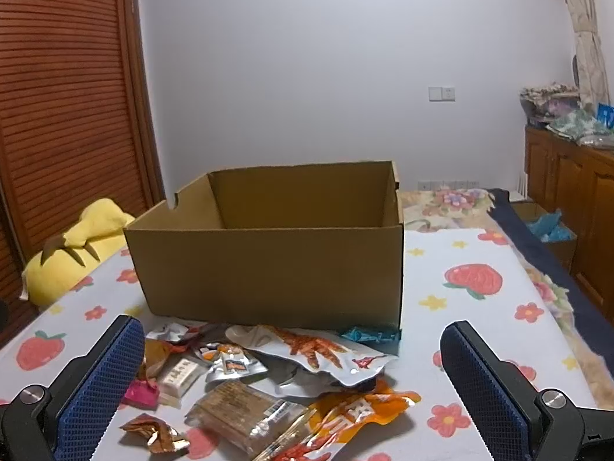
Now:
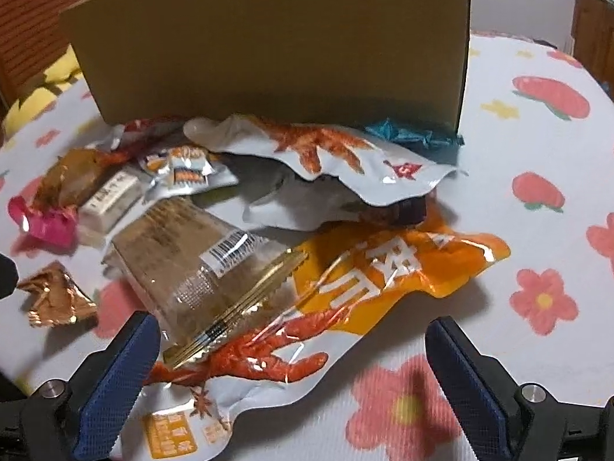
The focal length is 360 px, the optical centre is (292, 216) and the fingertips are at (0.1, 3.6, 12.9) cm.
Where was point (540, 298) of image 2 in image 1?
[446, 419]
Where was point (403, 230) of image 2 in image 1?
[364, 394]
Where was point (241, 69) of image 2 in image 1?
[262, 296]
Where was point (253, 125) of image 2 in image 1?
[272, 333]
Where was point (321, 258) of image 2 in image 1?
[322, 411]
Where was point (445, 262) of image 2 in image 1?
[386, 408]
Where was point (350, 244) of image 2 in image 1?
[336, 403]
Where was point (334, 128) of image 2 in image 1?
[323, 336]
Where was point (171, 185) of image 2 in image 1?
[225, 371]
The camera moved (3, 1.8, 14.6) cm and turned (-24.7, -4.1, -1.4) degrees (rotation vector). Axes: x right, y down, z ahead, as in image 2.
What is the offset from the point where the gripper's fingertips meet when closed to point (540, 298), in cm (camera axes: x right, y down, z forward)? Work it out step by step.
Match in image 1: (446, 419)
Lens distortion: too large to triangulate
Estimated depth ≈ 13.0 cm
Right of the camera ≈ 11.1 cm
Down from the camera ≈ 3.7 cm
From the fingertips = (right, down, depth) − fingertips = (11.1, 3.7, 13.0) − (0.1, 3.6, 12.9) = (11.0, 0.1, 0.1) cm
Between the fingers? no
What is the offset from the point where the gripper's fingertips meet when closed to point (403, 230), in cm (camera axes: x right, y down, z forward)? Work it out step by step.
Match in image 1: (364, 394)
Lens distortion: too large to triangulate
Estimated depth ≈ 14.3 cm
Right of the camera ≈ 4.6 cm
Down from the camera ≈ 0.6 cm
From the fingertips = (right, down, depth) − fingertips = (4.6, 0.6, 14.3) − (0.1, 3.6, 12.9) = (4.5, -3.0, 1.4) cm
Between the fingers? no
